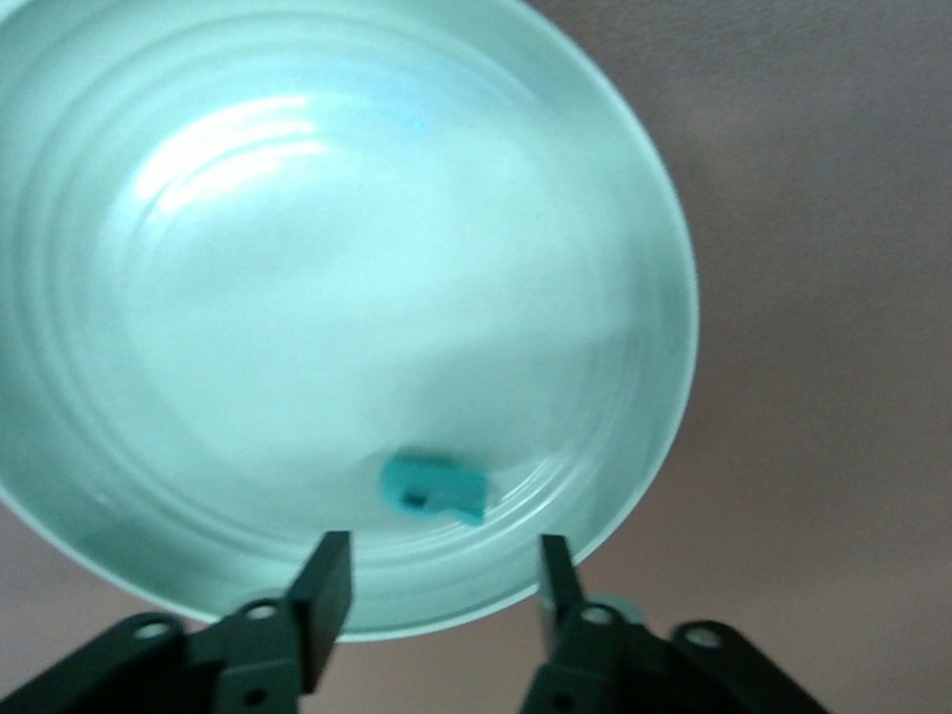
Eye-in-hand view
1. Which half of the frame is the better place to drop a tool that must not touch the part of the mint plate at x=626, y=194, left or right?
left
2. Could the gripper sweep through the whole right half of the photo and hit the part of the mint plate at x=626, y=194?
yes
